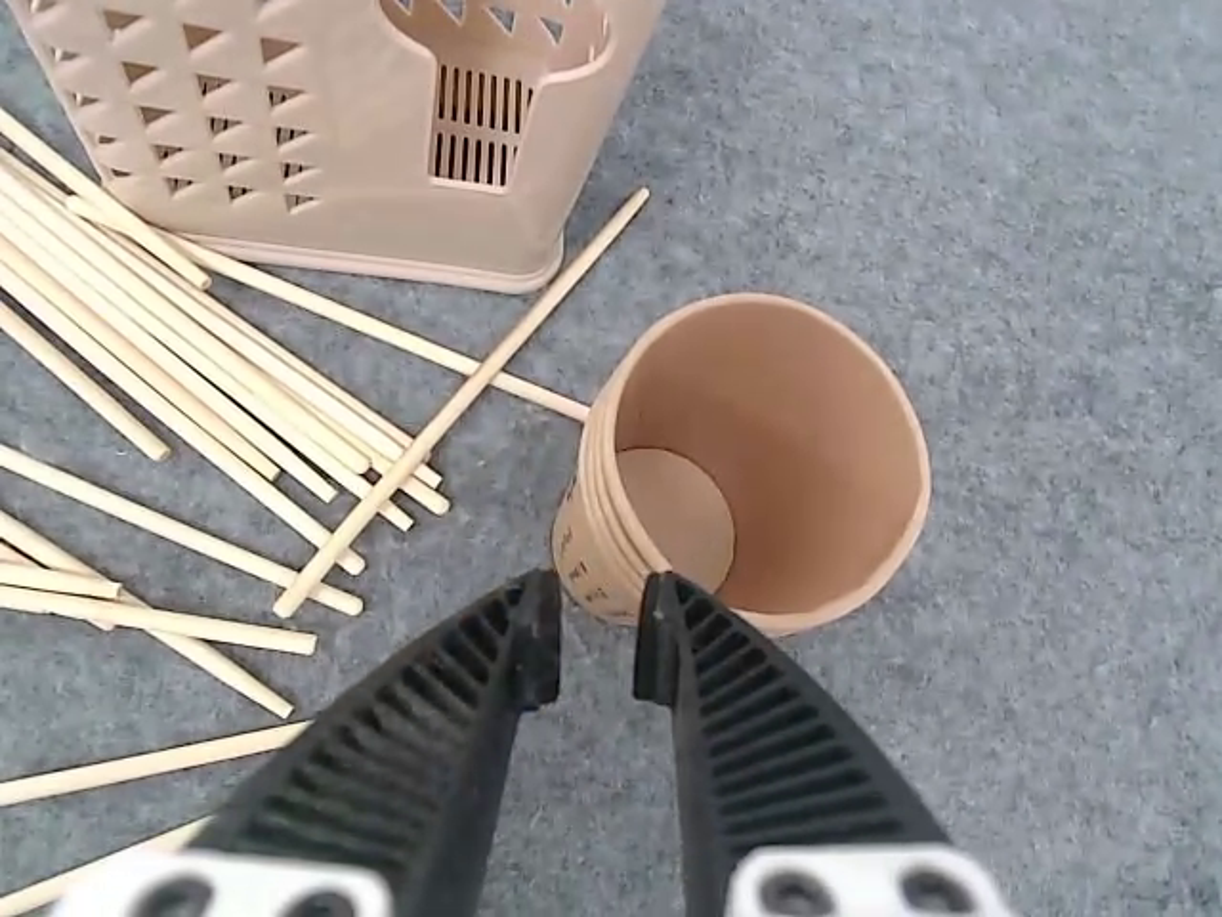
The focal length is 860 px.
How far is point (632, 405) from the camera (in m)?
0.227
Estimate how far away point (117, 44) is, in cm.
19.0
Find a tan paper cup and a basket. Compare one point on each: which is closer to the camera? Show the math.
Tan paper cup: pixel (753, 459), depth ≈ 25.5 cm
Basket: pixel (392, 138), depth ≈ 22.2 cm
Depths: 22.2 < 25.5
Answer: basket
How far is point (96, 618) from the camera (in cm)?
22.9
